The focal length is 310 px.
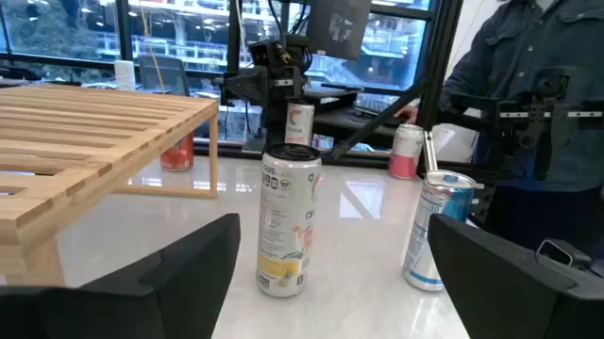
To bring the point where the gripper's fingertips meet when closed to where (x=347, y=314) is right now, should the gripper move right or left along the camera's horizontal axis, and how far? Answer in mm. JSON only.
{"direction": "right", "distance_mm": 34}

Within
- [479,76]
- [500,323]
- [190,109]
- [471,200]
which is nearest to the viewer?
[500,323]

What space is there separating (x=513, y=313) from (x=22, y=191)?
190 millimetres

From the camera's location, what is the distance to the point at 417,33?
3.512 metres

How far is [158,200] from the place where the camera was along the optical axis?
1.633 ft

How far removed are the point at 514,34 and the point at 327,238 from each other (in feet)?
2.500

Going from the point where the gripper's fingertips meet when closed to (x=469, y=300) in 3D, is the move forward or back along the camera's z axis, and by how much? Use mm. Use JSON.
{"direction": "back", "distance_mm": 26}

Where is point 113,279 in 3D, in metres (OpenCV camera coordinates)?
(-0.039, 0.022, 0.062)

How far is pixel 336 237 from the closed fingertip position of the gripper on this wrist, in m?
0.348

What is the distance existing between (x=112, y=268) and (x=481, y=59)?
100.5cm

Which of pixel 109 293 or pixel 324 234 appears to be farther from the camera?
pixel 324 234

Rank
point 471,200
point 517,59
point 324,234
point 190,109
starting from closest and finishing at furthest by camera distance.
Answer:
1. point 471,200
2. point 190,109
3. point 324,234
4. point 517,59

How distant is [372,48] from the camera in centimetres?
350.5

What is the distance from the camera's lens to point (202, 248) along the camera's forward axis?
7.8cm

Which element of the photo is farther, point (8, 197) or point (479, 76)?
point (479, 76)

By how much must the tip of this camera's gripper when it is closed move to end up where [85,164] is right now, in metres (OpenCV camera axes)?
(-0.137, -0.024, 0.066)

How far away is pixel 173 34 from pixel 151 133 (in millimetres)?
3177

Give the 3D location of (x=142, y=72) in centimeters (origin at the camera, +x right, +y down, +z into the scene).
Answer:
(-149.2, -93.1, 279.5)

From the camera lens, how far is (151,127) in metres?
0.271

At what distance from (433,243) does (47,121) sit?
1.014 ft

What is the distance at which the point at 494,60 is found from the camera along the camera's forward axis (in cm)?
83.8

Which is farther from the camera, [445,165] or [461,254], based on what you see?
[445,165]

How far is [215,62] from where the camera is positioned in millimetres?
3073

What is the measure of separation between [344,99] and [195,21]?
231.7cm

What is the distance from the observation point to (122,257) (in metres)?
0.356

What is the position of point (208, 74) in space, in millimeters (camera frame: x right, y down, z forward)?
(-982, -996, 3090)

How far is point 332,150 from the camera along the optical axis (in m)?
0.780
